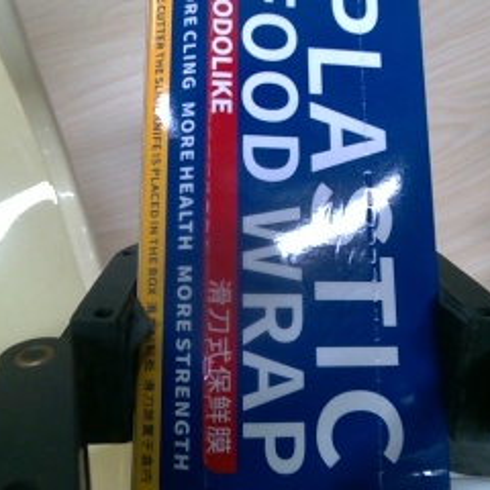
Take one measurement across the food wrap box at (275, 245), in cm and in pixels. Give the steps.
Actual size ≈ 5.5 cm
Edges: (141, 245), (433, 245)
Size in the image = 433 − 141 = 292 px
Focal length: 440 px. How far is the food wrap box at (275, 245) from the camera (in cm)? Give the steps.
Distance = focal length × actual size ÷ size in the image = 440 × 5.5 ÷ 292 = 8.3 cm
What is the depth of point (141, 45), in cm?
34.4
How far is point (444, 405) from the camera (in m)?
0.08
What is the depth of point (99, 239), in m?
0.34
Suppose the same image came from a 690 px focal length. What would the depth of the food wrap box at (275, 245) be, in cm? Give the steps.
Distance = focal length × actual size ÷ size in the image = 690 × 5.5 ÷ 292 = 13.0 cm
